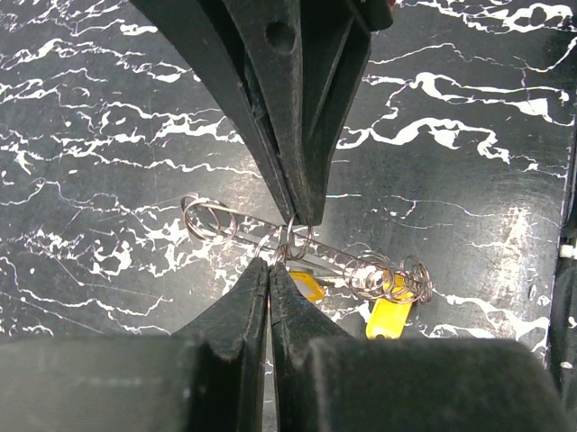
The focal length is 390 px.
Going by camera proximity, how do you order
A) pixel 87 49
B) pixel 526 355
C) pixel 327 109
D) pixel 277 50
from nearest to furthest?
pixel 526 355 → pixel 277 50 → pixel 327 109 → pixel 87 49

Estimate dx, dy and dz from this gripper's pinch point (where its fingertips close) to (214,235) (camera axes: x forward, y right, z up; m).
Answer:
(0.161, -0.052, 0.004)

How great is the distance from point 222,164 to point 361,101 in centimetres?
12.7

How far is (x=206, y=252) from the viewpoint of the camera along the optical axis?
31.5 cm

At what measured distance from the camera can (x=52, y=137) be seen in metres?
0.400

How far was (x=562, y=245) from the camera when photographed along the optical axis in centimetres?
25.4

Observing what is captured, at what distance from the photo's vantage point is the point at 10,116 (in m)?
0.428

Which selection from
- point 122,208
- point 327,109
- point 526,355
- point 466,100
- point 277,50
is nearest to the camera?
point 526,355

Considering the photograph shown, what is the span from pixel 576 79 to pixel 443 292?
178 mm

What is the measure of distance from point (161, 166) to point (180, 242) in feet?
0.254

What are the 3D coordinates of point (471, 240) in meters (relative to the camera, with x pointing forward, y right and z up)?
(0.266, 0.123, -0.017)

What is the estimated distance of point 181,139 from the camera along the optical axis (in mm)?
354

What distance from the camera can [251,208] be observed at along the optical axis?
1.035 ft

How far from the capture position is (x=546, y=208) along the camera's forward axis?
26.0 centimetres

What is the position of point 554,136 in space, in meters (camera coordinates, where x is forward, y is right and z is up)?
(0.272, 0.182, 0.055)

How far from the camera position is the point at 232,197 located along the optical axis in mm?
323

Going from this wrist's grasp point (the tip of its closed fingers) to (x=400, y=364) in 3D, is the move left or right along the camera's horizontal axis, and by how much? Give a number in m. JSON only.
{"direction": "right", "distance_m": 0.017}

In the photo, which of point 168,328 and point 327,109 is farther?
point 168,328

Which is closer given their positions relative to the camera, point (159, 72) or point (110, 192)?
point (110, 192)

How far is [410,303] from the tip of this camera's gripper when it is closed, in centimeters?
14.6

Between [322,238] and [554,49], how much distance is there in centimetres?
21.8

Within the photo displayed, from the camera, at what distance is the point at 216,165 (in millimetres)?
336

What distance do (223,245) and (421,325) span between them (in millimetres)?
158

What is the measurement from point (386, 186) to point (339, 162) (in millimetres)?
41

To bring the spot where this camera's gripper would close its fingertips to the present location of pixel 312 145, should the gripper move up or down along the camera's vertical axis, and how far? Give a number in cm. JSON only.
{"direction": "up", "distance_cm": 4.6}

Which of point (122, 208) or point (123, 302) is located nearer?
point (123, 302)

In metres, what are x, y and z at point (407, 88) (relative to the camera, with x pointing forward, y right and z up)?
(0.310, 0.094, 0.100)
